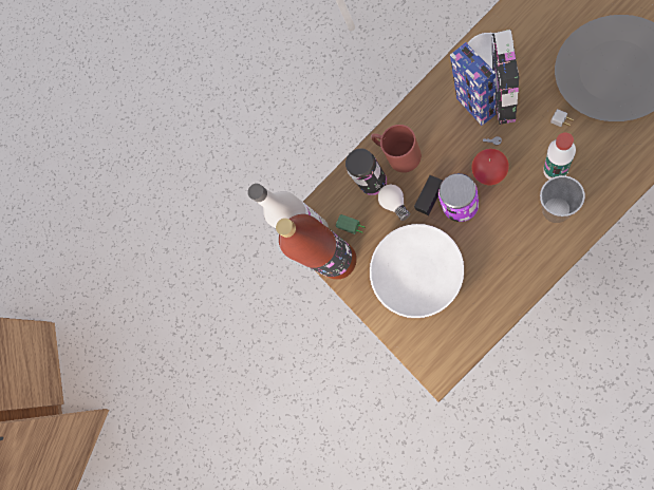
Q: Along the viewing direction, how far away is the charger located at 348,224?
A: 1.157 m
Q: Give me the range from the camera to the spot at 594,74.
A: 1.071 m
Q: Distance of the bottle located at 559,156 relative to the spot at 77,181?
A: 1.974 m
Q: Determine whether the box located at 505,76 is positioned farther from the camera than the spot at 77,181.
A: no
